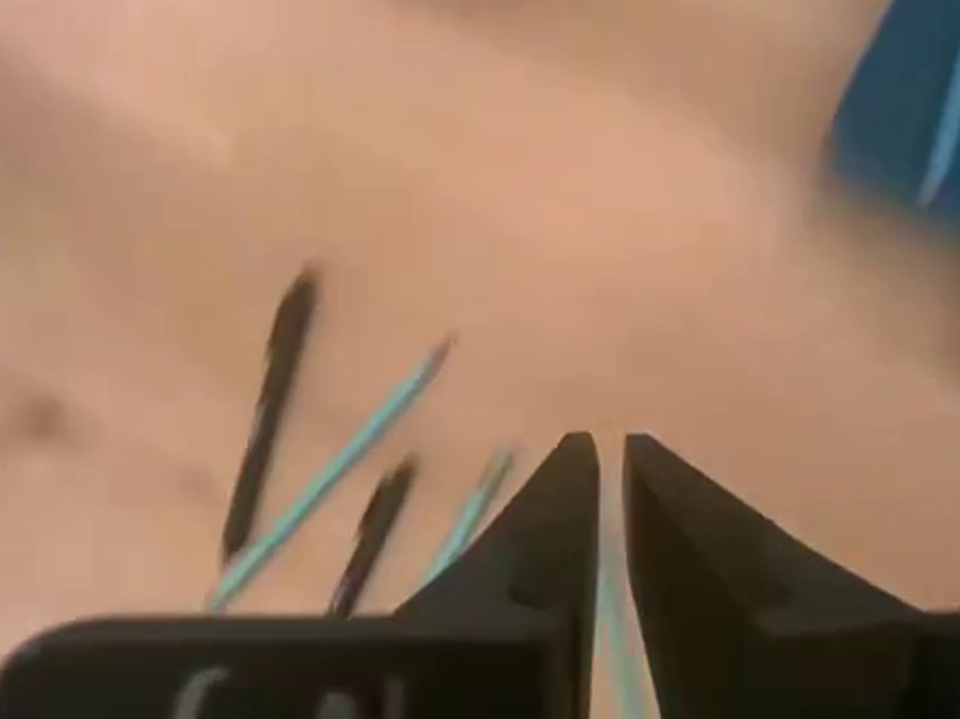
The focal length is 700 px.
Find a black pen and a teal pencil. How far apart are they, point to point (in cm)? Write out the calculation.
Black pen: pixel (302, 298), depth ≈ 31.2 cm
Teal pencil: pixel (259, 554), depth ≈ 33.4 cm
Offset in the image plane ≈ 12.4 cm
Depth offset = 33.4 - 31.2 = 2.2 cm
Straight-line distance = √(offset in the image plane² + depth offset²) = √(12.4² + 2.2²) = 12.6 cm
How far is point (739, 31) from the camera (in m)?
0.27
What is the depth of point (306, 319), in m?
0.32
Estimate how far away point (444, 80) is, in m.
0.29
